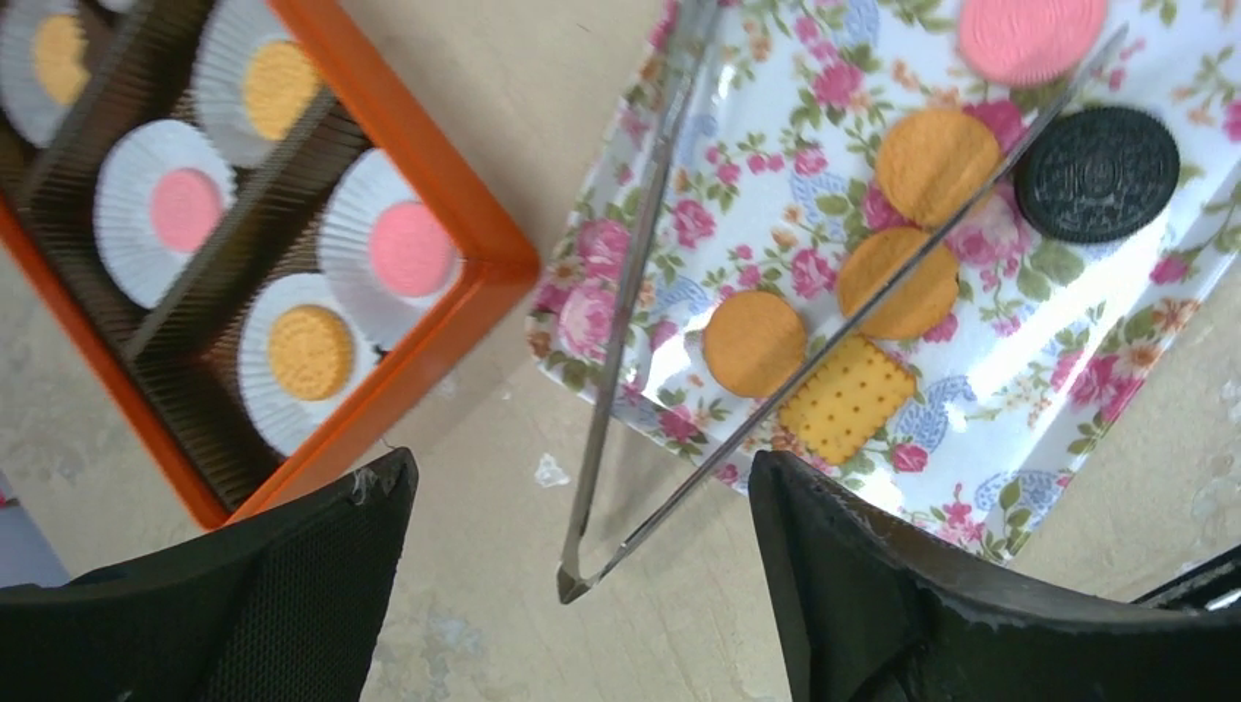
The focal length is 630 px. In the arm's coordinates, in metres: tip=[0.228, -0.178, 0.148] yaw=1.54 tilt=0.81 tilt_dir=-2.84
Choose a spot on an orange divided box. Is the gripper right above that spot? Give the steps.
Orange divided box: pixel (483, 249)
Spot straight below the gripper: (706, 395)
Error right in the image ≈ -0.078 m
Error up in the image ≈ 0.059 m
Image right, in the arm's axes = (cos(yaw), sin(yaw)) = (cos(1.54), sin(1.54)) = (0.031, 1.000)
Image up, in the arm's axes = (-sin(yaw), cos(yaw)) = (-1.000, 0.031)
Move = error right × image right + error up × image up = -0.078 × (0.031, 1.000) + 0.059 × (-1.000, 0.031) = (-0.061, -0.076) m
New position = tip + move = (0.228, -0.178) + (-0.061, -0.076) = (0.167, -0.254) m
Length of the move = √((-0.061)² + (-0.076)²) = 0.097 m
Lined up (within 0.02 m)? 0.097 ≥ 0.02, so no
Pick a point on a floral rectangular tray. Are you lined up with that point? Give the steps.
Floral rectangular tray: pixel (1025, 366)
Spot straight below the gripper: (706, 395)
Error right in the image ≈ 0.120 m
Error up in the image ≈ 0.017 m
Image right, in the arm's axes = (cos(yaw), sin(yaw)) = (cos(1.54), sin(1.54)) = (0.031, 1.000)
Image up, in the arm's axes = (-sin(yaw), cos(yaw)) = (-1.000, 0.031)
Move = error right × image right + error up × image up = 0.120 × (0.031, 1.000) + 0.017 × (-1.000, 0.031) = (-0.013, 0.121) m
New position = tip + move = (0.228, -0.178) + (-0.013, 0.121) = (0.215, -0.057) m
Length of the move = √((-0.013)² + 0.121²) = 0.122 m
Lined up (within 0.02 m)? 0.122 ≥ 0.02, so no
